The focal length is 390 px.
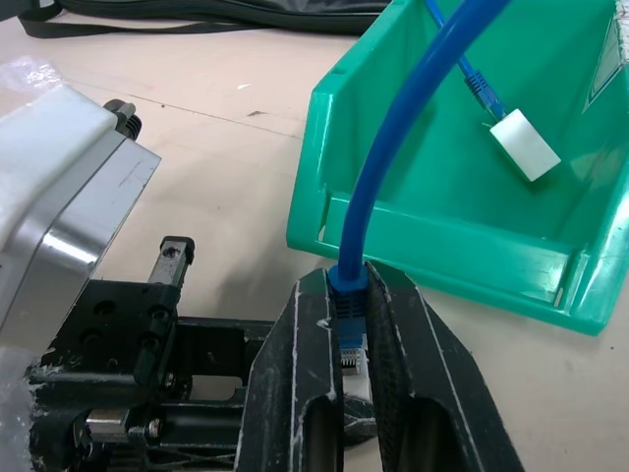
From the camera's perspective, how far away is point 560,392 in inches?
5.40

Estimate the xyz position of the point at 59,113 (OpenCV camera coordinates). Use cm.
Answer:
(-5.4, -2.7, 8.3)

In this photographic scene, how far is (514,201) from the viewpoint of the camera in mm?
196

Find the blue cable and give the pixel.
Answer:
[376, 157]

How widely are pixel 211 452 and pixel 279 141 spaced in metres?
0.198

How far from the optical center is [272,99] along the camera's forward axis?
29.8 centimetres

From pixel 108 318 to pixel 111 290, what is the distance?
0.011m

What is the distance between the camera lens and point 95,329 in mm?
112

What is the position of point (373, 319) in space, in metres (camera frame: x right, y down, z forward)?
(0.013, 0.017, 0.080)

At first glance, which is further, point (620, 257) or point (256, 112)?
point (256, 112)

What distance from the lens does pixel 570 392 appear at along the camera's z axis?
5.39 inches

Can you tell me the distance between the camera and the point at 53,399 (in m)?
0.100

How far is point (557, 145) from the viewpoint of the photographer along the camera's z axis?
0.652 feet

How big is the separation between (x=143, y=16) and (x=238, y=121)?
10.63 inches

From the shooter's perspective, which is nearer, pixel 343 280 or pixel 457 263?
pixel 343 280

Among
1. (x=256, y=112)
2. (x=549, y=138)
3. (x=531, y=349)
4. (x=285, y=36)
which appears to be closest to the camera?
(x=531, y=349)

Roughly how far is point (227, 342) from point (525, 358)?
11.1 cm

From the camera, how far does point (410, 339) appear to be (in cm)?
6.6
